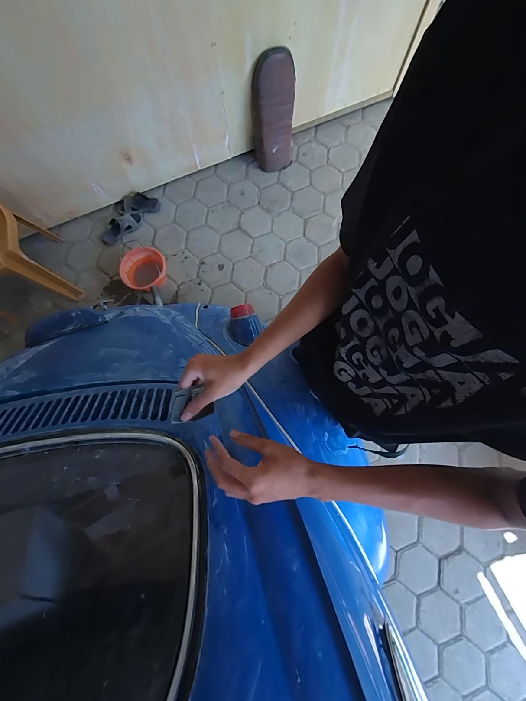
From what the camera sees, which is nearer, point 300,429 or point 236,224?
point 300,429

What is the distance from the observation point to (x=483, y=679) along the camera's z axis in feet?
3.767

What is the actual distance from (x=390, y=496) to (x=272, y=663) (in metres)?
0.212

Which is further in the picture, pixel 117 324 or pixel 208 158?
pixel 208 158

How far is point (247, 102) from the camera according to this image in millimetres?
1368

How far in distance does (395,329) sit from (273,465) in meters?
0.223

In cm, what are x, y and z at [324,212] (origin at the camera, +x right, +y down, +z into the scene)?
(36.8, -82.3, 157.7)

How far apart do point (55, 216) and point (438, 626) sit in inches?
112.66

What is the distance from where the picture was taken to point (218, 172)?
1640 mm

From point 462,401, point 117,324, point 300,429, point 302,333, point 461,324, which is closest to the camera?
point 461,324

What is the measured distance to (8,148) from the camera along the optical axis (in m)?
1.160

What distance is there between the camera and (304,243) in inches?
61.83

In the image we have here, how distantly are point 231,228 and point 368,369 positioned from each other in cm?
147.7

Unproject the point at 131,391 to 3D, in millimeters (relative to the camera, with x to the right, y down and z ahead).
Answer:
(-260, 82, 522)

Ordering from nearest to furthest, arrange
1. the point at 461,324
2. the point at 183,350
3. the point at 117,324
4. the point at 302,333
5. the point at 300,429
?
the point at 461,324
the point at 302,333
the point at 300,429
the point at 183,350
the point at 117,324

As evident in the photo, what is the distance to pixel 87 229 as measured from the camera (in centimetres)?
161.6

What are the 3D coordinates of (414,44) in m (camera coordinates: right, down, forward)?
(0.810, -1.630, 1.411)

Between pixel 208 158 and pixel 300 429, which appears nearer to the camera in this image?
pixel 300 429

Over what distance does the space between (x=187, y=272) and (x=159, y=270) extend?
0.155 metres

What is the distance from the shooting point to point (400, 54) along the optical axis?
4.571ft

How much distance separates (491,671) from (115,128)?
118.02 inches

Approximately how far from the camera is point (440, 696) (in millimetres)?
1125

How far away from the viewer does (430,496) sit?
12.64 inches
